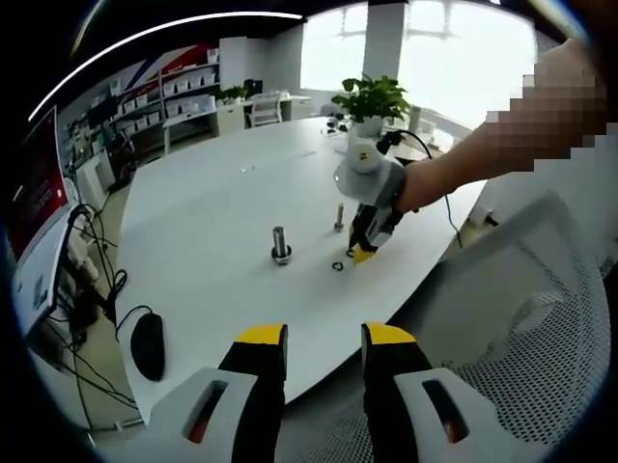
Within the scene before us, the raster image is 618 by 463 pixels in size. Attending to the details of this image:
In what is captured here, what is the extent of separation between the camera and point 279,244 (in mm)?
331

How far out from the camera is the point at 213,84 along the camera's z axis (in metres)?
3.05

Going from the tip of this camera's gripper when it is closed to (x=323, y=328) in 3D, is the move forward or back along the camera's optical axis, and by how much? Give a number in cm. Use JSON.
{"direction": "forward", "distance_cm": 14.5}

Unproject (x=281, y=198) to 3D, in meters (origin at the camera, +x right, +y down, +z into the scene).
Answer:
(-0.095, -0.090, 0.506)

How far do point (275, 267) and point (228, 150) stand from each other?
70.4 centimetres

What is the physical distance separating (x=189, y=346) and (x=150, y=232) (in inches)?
13.49

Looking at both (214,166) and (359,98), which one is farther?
(359,98)

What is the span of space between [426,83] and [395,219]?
2.68 metres

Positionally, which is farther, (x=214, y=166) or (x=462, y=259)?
(x=214, y=166)

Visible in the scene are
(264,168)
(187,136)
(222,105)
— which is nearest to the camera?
(264,168)

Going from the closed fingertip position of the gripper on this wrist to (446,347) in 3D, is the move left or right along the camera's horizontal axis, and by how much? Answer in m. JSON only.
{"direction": "right", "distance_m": 0.172}

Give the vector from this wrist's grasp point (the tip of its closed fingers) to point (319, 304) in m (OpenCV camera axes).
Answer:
(0.003, 0.057, 0.174)

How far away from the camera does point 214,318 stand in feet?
0.87

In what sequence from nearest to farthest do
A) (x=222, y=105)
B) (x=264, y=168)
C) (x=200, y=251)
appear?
(x=200, y=251) → (x=264, y=168) → (x=222, y=105)

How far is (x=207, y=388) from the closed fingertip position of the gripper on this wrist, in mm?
85

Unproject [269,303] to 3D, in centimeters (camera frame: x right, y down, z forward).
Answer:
(-7.5, 10.7, 29.5)

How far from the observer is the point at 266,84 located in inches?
145.63

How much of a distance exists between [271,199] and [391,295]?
0.36 metres

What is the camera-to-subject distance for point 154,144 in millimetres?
2863

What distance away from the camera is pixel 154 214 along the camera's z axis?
17.67 inches

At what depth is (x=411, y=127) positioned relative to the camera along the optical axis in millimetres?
1091

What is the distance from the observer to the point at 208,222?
42.8cm

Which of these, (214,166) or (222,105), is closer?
(214,166)

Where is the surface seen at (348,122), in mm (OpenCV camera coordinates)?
(164, -628, 1015)

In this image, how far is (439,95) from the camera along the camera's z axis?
5.605 ft

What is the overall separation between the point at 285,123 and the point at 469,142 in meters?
1.23

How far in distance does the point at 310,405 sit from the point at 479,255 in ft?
1.18
